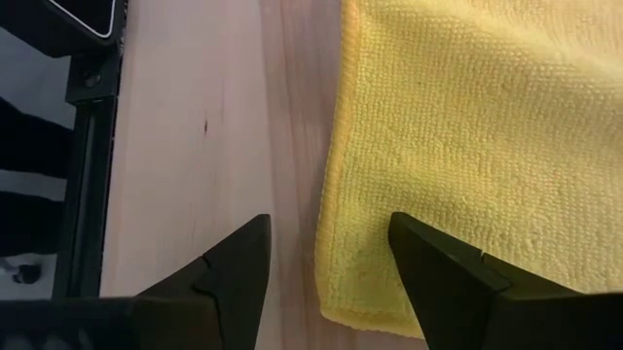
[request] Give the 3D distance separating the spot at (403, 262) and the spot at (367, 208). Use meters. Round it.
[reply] ~0.02 m.
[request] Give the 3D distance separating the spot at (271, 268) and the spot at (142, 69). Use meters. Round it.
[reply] ~0.09 m.
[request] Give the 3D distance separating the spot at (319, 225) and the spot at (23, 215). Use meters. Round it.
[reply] ~0.11 m.
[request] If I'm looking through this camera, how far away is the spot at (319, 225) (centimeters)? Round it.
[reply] ~10 cm.
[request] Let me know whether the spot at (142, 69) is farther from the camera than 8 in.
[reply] No.
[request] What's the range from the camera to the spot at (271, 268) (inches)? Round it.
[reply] ~4 in.
